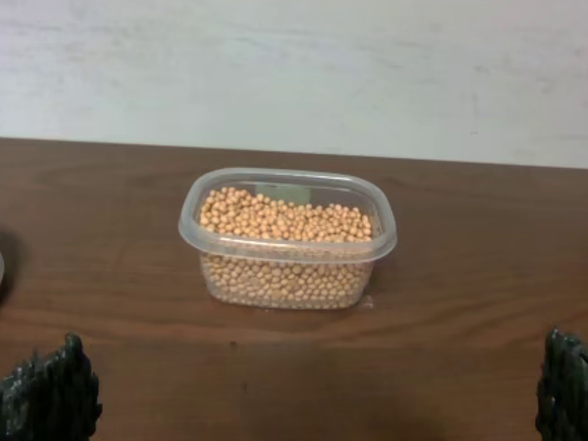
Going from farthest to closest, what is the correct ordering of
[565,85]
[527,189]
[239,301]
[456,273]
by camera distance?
[565,85] → [527,189] → [456,273] → [239,301]

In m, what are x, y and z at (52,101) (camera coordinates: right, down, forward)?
(-0.297, -0.146, 0.560)

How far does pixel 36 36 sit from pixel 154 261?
324mm

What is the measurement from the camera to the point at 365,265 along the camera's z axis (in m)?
0.325

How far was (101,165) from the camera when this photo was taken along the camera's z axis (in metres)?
0.562

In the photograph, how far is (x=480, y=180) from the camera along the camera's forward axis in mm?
581

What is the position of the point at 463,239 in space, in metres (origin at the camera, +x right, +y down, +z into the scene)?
(0.172, 0.019, 0.449)

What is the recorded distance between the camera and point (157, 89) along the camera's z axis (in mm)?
565

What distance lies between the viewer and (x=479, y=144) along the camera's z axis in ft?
2.109

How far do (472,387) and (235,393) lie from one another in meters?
0.156

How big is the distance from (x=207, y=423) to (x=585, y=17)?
650 mm

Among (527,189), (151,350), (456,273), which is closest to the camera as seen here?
(151,350)

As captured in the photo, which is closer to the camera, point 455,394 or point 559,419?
point 559,419

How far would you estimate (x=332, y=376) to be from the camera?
0.298m

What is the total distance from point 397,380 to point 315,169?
1.101ft

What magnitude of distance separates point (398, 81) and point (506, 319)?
0.356m

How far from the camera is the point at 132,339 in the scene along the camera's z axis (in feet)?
1.052

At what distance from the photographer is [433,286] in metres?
0.384

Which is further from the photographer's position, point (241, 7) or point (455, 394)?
point (241, 7)

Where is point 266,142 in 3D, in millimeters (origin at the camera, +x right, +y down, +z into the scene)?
(-36, -106, 615)

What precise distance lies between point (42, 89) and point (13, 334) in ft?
1.143

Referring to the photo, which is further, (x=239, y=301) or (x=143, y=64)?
(x=143, y=64)

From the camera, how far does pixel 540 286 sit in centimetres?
38.6
